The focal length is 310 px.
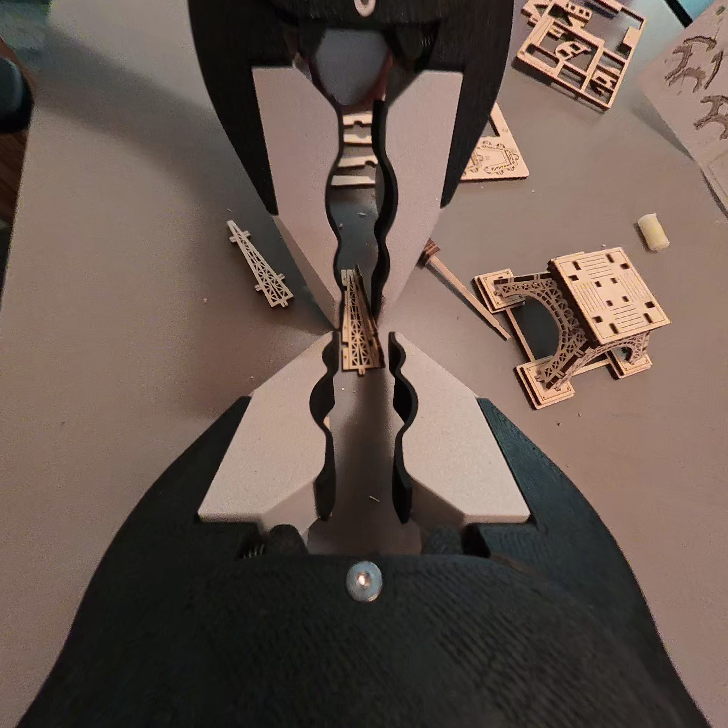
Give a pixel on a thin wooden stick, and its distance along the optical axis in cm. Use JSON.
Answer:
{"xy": [467, 294], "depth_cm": 18.2}

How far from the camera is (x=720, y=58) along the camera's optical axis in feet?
0.750

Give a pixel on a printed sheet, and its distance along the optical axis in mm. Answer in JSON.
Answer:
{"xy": [697, 71], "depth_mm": 237}

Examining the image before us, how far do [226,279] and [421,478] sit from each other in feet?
0.491

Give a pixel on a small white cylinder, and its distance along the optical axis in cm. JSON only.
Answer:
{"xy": [653, 237], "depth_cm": 21.7}

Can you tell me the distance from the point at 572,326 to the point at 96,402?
228 mm

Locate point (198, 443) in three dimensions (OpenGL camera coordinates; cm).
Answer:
(-4.2, -2.0, -7.8)

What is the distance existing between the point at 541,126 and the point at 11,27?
76.24 inches

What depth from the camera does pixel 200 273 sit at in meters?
0.168

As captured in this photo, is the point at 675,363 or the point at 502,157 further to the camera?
the point at 502,157

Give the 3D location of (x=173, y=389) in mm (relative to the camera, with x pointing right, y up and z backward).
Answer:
(-90, -12, -147)

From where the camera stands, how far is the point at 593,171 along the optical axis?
0.240 meters

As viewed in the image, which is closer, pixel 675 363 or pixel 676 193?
pixel 675 363

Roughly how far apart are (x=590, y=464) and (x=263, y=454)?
0.172 m

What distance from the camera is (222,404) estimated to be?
148 millimetres

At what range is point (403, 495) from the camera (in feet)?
0.243

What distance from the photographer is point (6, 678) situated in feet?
0.358

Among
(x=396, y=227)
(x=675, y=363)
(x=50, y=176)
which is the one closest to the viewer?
(x=396, y=227)

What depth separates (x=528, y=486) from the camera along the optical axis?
0.225ft

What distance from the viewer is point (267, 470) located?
2.81 inches
